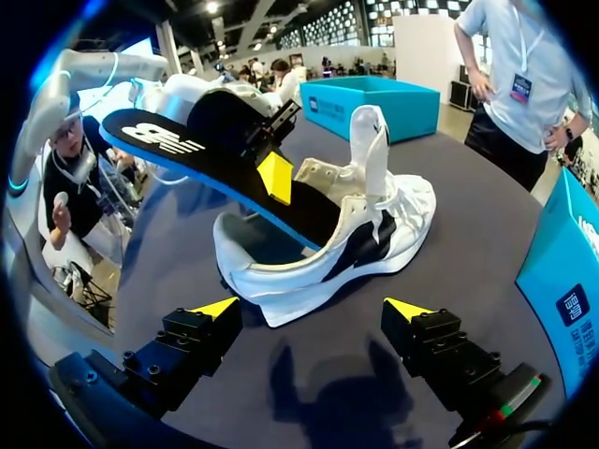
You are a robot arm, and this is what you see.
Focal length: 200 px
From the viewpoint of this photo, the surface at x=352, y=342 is 176 millimetres away.
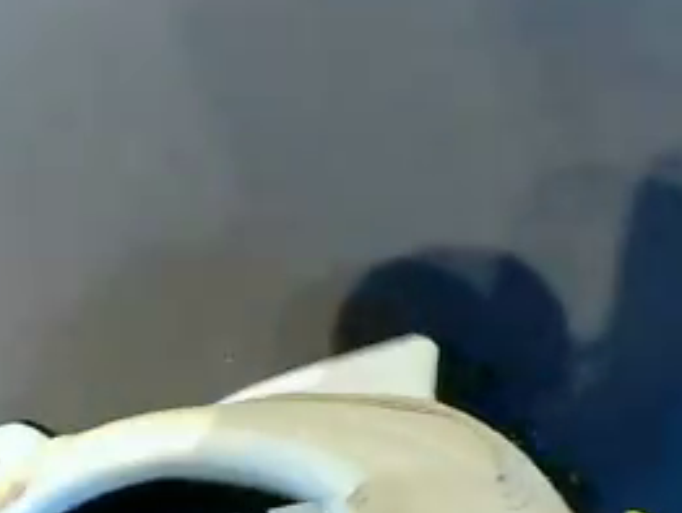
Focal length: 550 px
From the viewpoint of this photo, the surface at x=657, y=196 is 163 millimetres away.
